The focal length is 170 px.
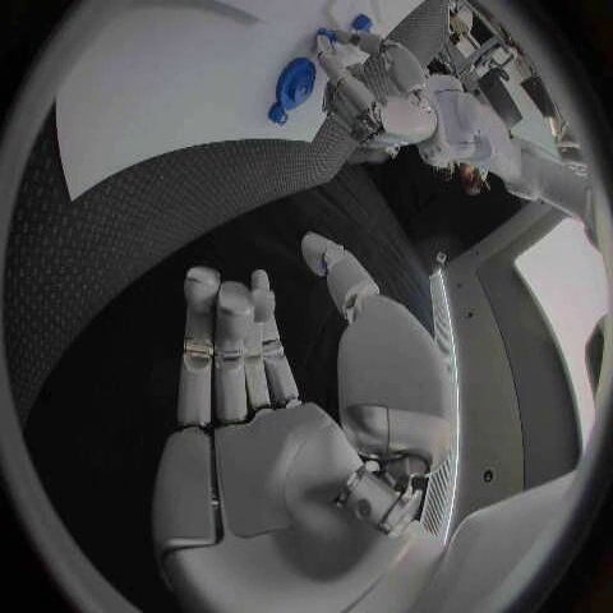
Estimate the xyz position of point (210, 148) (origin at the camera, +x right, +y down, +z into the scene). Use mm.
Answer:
(-106, -143, 147)

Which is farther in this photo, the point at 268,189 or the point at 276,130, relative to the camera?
the point at 268,189

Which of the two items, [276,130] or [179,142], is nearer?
[179,142]

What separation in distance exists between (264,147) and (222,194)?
0.291 ft

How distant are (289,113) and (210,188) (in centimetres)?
14.4

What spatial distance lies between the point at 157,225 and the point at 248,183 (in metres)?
0.161

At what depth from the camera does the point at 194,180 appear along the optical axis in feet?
0.535

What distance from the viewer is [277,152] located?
0.834ft

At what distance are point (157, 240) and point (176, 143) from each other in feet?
0.366

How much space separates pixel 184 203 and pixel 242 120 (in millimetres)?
110

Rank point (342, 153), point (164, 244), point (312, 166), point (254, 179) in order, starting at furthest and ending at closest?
point (342, 153) → point (312, 166) → point (254, 179) → point (164, 244)

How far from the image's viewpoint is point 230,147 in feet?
0.556

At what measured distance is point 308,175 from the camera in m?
0.444

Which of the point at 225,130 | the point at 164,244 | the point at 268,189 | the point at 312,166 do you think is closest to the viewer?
the point at 225,130

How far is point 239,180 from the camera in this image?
0.236 metres

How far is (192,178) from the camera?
157mm

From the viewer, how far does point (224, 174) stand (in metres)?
0.198

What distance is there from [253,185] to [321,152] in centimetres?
22.7

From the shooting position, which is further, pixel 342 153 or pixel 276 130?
pixel 342 153

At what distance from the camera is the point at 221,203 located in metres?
0.241

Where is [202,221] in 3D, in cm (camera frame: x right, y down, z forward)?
(-15.9, -10.7, 23.2)

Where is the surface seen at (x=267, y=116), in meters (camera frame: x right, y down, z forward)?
(-0.046, -0.198, 0.169)

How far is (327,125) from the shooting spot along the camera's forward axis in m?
0.292
